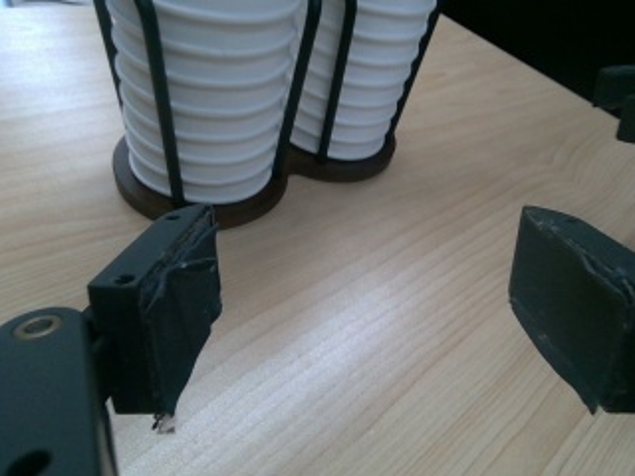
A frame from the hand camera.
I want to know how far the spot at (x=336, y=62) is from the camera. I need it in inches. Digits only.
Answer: 9.7
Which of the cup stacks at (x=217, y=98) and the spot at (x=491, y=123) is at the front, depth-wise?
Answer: cup stacks at (x=217, y=98)
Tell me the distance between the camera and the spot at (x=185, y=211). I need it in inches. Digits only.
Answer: 3.9
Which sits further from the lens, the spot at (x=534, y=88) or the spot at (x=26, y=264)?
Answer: spot at (x=534, y=88)
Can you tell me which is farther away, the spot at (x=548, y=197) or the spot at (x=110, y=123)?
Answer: spot at (x=548, y=197)
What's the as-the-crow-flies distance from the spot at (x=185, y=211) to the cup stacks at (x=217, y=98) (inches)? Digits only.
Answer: 4.7
